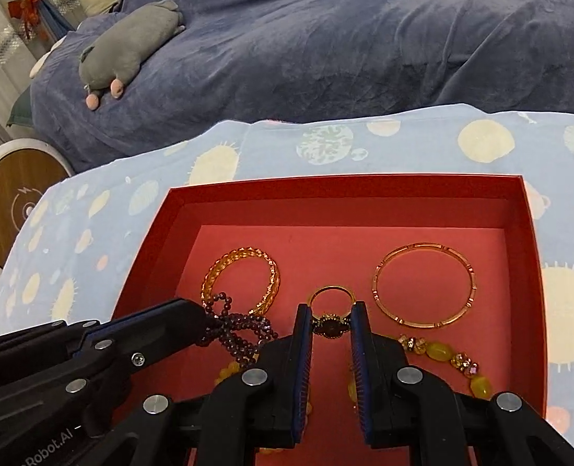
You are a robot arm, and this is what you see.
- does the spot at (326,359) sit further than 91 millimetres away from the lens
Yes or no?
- Yes
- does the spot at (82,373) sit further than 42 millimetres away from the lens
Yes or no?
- Yes
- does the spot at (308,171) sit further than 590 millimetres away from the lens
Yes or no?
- No
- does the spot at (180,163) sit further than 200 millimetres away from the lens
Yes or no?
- Yes
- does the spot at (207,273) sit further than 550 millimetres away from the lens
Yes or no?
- No
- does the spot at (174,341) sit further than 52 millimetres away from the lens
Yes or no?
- Yes
